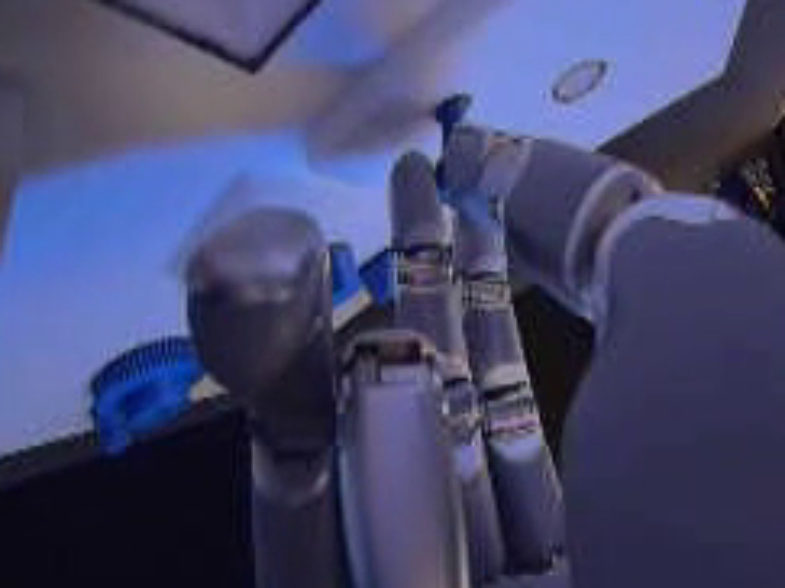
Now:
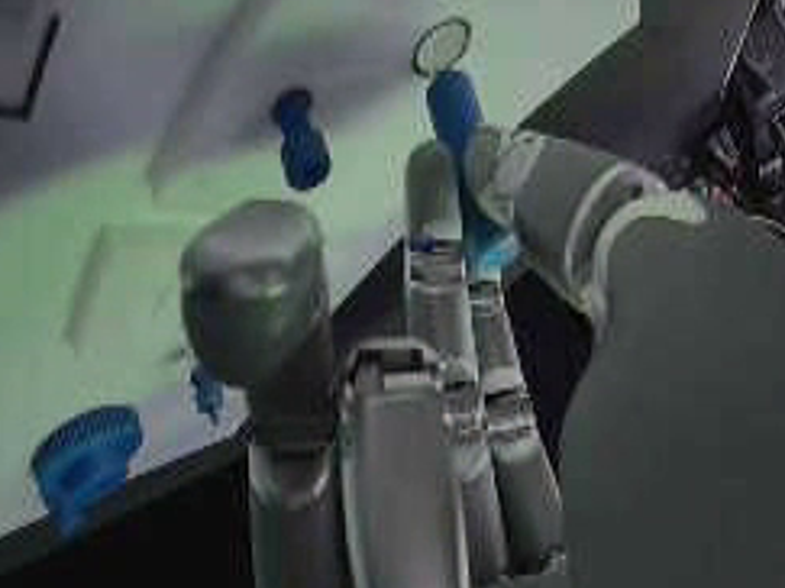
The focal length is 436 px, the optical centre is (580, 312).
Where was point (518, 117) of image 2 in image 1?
[606, 139]
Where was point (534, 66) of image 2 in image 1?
[633, 100]
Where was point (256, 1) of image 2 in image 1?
[455, 12]
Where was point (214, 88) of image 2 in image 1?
[393, 76]
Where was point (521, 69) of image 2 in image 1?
[623, 101]
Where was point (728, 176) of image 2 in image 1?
[762, 212]
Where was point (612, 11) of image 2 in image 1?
[705, 61]
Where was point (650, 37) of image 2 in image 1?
[728, 85]
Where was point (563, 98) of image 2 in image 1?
[641, 130]
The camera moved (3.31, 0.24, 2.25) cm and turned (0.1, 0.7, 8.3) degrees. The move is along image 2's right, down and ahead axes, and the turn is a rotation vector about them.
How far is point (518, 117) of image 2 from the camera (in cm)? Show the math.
Same point in image 1: (606, 139)
Lens distortion: too large to triangulate
Estimated depth ~ 22.2 cm
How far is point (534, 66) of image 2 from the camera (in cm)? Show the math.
Same point in image 1: (633, 100)
Lens distortion: too large to triangulate
Estimated depth ~ 19.0 cm
